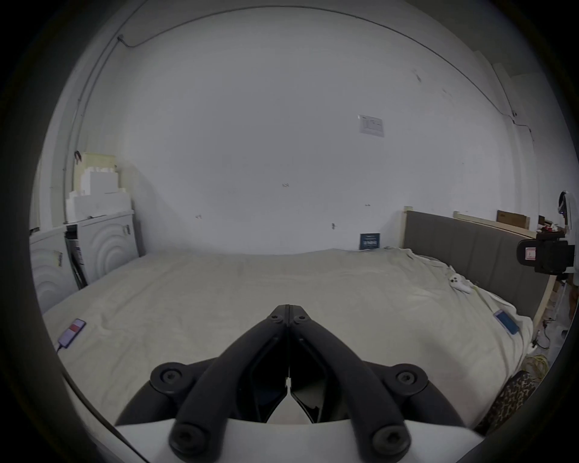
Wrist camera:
Figure out whether point [381, 278] or point [182, 117] is nearer the camera. Format: JSON
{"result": "point [381, 278]"}

Distance, point [236, 276] to point [178, 326]? Measure in metres. Format: JSON
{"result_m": 0.394}

At what distance from the camera does point [178, 326] appear? Measure in metres. Format: JSON
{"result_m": 0.405}

How far is point [236, 276] from where the picture was taken? Measure in metres. Format: JSON
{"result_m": 0.780}

Range to point [213, 89]? Measure in metres. Format: JSON
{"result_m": 0.923}

Not the pixel distance, the real one: how far is point [182, 117] from point [276, 164]? Measure in metres. Format: JSON
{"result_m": 0.865}

Does the gap between the lens and point [214, 215] exceed 2.4 meters? Format: JSON
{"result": false}

For this image, determine the depth of point [276, 164]. Measure in metres. Format: JSON
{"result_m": 1.093}

